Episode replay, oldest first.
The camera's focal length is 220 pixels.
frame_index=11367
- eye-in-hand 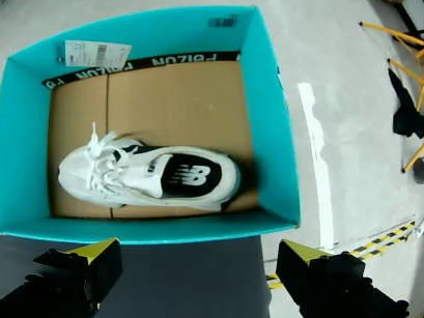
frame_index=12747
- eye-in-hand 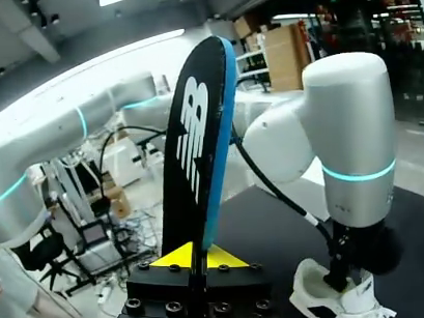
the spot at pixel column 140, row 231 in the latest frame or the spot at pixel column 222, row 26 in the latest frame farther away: spot at pixel column 222, row 26 in the latest frame
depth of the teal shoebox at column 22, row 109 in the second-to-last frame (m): 0.269
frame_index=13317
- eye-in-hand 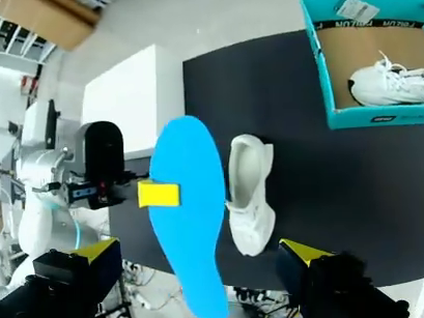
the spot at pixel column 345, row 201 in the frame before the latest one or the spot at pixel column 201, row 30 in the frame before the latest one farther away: spot at pixel column 201, row 30 in the frame before the latest one
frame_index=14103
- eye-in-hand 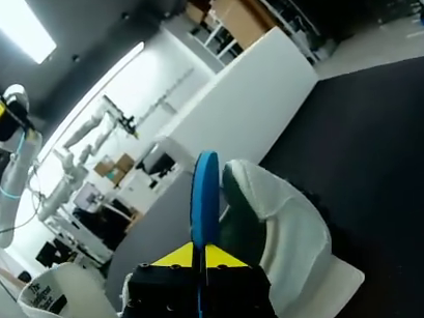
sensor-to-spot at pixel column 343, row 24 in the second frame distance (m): 3.519
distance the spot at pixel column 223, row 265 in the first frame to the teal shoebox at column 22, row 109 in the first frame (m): 0.450
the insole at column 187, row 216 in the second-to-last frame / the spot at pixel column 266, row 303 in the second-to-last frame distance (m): 1.232
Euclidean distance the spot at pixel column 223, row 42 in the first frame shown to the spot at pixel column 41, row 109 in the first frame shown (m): 0.362
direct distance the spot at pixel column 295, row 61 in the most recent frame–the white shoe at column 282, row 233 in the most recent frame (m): 0.381
